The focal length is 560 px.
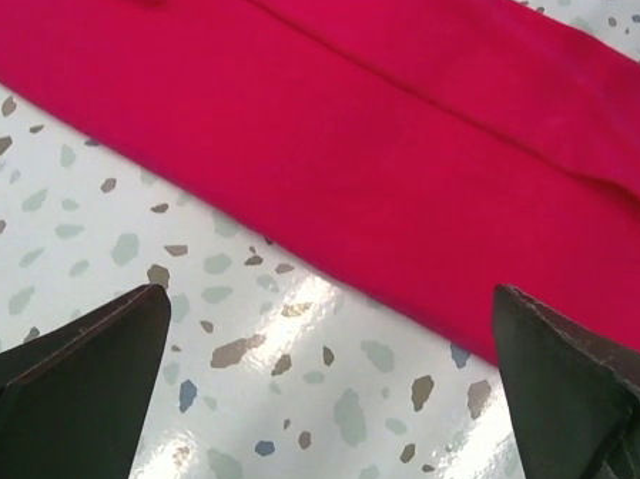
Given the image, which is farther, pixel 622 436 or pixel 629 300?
pixel 629 300

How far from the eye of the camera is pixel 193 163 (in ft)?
1.11

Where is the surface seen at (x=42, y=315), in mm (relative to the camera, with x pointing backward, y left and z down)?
(-315, 151, 41)

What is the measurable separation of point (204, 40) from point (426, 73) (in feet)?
0.49

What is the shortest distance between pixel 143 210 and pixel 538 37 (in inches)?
11.14

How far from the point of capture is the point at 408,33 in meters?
0.37

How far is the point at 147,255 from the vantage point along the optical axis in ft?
1.07

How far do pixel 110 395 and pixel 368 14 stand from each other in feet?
1.06

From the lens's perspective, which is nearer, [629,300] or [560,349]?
[560,349]

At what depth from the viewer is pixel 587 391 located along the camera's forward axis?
87 mm

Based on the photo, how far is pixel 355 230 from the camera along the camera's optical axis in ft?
1.06

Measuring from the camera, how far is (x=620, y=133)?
13.37 inches

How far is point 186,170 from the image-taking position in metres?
0.34

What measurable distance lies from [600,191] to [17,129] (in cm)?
36.3

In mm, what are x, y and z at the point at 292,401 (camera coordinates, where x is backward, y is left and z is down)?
(-299, 14, 85)

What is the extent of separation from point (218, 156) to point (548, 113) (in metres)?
0.21

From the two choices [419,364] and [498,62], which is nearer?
[419,364]

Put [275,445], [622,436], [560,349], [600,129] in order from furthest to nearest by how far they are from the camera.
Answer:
[600,129] > [275,445] > [560,349] > [622,436]

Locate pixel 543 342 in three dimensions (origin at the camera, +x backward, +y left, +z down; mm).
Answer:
(-107, -44, 20)

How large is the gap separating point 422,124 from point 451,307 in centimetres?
11.7

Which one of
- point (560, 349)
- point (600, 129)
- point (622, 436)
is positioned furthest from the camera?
point (600, 129)

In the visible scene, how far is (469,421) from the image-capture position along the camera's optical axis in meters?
0.29

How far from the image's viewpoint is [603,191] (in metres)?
0.33
